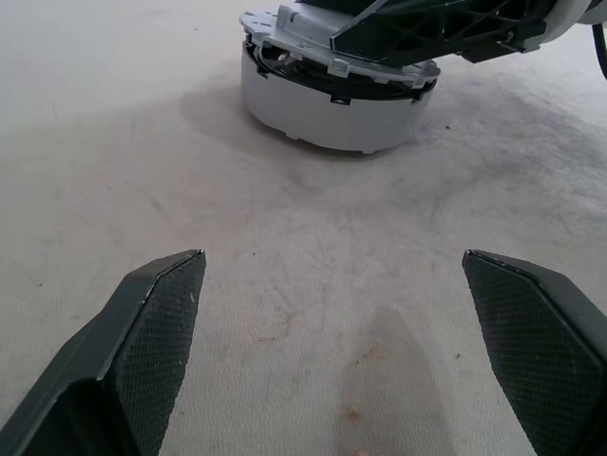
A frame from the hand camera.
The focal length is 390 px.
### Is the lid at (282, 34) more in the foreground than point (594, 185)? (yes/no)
yes

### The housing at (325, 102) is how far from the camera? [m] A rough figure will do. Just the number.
0.16

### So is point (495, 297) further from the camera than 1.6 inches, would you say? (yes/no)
yes

